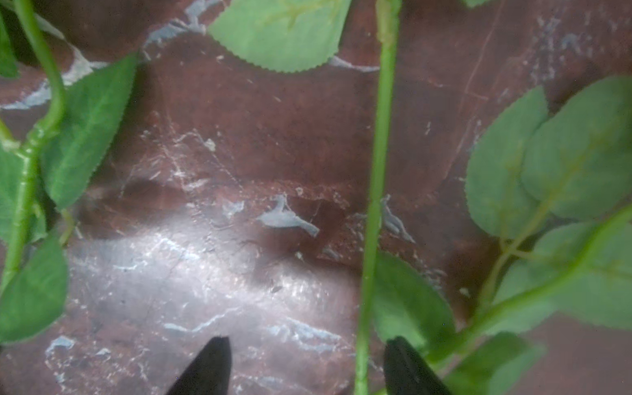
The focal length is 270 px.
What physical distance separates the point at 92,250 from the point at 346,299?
115 millimetres

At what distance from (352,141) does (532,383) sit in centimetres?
14.2

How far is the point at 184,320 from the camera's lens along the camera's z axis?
0.412 feet

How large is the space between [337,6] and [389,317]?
0.372 ft

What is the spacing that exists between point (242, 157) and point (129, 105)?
0.05 meters

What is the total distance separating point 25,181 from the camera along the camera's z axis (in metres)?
0.10

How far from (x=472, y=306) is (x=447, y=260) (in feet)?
0.08

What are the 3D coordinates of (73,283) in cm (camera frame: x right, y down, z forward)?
(-11.0, 3.6, 12.0)

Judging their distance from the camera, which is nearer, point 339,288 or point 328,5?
point 328,5

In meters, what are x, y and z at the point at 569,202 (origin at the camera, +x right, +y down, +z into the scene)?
(0.097, 0.002, 0.110)

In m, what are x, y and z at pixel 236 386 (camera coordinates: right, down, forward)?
(-0.039, 0.087, 0.135)

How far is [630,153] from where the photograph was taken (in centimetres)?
10.5

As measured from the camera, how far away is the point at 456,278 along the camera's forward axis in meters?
0.12

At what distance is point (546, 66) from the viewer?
0.10 meters

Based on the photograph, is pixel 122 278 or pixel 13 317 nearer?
pixel 13 317

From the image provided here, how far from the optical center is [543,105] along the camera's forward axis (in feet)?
0.35

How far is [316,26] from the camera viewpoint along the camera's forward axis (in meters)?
0.09

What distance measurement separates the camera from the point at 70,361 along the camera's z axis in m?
0.13

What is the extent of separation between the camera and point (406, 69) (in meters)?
0.10

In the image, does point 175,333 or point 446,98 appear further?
point 175,333

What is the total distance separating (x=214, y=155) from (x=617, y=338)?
19.7 cm
